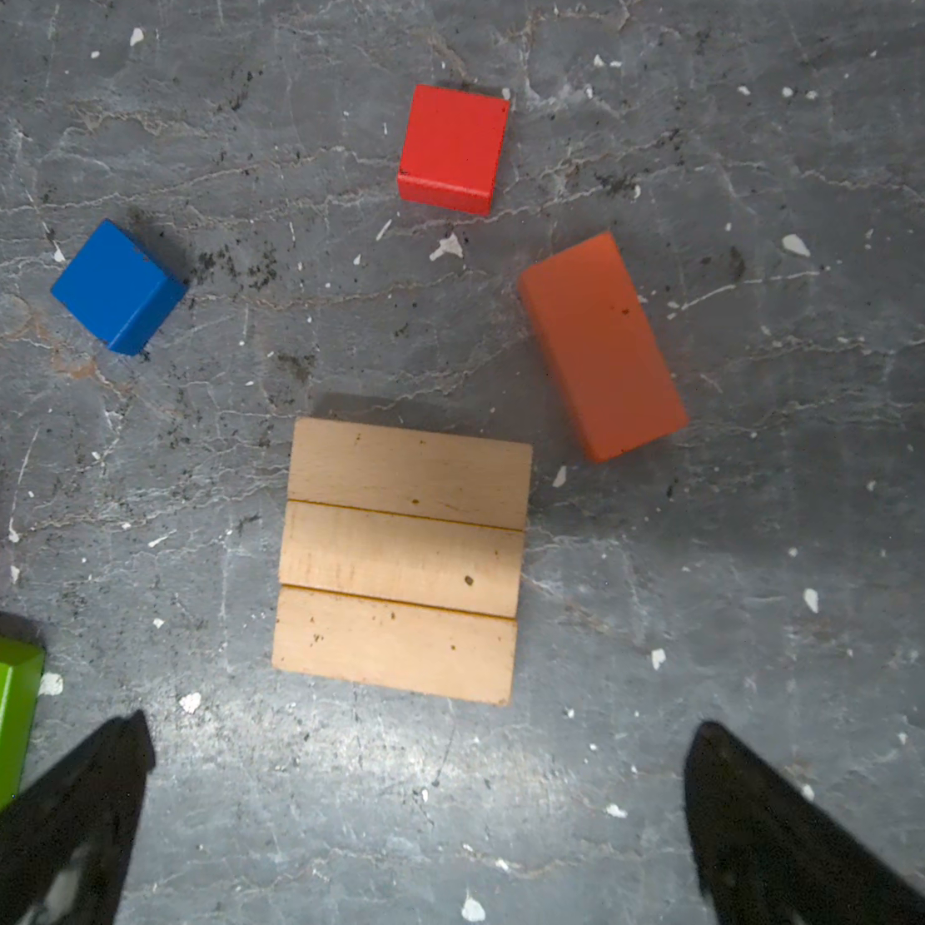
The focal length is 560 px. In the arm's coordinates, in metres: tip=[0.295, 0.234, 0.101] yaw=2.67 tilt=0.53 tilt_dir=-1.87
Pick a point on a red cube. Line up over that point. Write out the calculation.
Red cube: at (452, 147)
Where the gripper would land: (434, 617)
Offset right in the picture: about 0.007 m
Offset up in the picture: about 0.135 m
Picture right, in the arm's axes = (cos(yaw), sin(yaw)) = (cos(2.67), sin(2.67)) = (-0.891, 0.454)
Picture up, in the arm's axes = (-sin(yaw), cos(yaw)) = (-0.454, -0.891)
Move = offset right * picture right + offset up * picture up = 0.007 * (-0.891, 0.454) + 0.135 * (-0.454, -0.891) = (-0.068, -0.117) m
New position = tip + move = (0.295, 0.234) + (-0.068, -0.117) = (0.227, 0.117) m
Length of the move = sqrt((-0.068)^2 + (-0.117)^2) = 0.135 m
Already lined up (within 0.02 m)? 0.135 >= 0.02, so no
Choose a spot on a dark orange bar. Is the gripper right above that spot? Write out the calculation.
Dark orange bar: at (602, 345)
Where the gripper would land: (434, 617)
Offset right in the picture: about 0.052 m
Offset up in the picture: about 0.077 m
Picture right, in the arm's axes = (cos(yaw), sin(yaw)) = (cos(2.67), sin(2.67)) = (-0.891, 0.454)
Picture up, in the arm's axes = (-sin(yaw), cos(yaw)) = (-0.454, -0.891)
Move = offset right * picture right + offset up * picture up = 0.052 * (-0.891, 0.454) + 0.077 * (-0.454, -0.891) = (-0.081, -0.045) m
New position = tip + move = (0.295, 0.234) + (-0.081, -0.045) = (0.214, 0.189) m
Length of the move = sqrt((-0.081)^2 + (-0.045)^2) = 0.093 m
Lined up (within 0.02 m)? 0.093 >= 0.02, so no
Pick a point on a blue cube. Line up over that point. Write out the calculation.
Blue cube: at (117, 285)
Where the gripper would land: (434, 617)
Offset right in the picture: about -0.101 m
Offset up in the picture: about 0.098 m
Picture right, in the arm's axes = (cos(yaw), sin(yaw)) = (cos(2.67), sin(2.67)) = (-0.891, 0.454)
Picture up, in the arm's axes = (-sin(yaw), cos(yaw)) = (-0.454, -0.891)
Move = offset right * picture right + offset up * picture up = -0.101 * (-0.891, 0.454) + 0.098 * (-0.454, -0.891) = (0.045, -0.133) m
New position = tip + move = (0.295, 0.234) + (0.045, -0.133) = (0.340, 0.101) m
Length of the move = sqrt(0.045^2 + (-0.133)^2) = 0.140 m
Already lined up (within 0.02 m)? 0.140 >= 0.02, so no
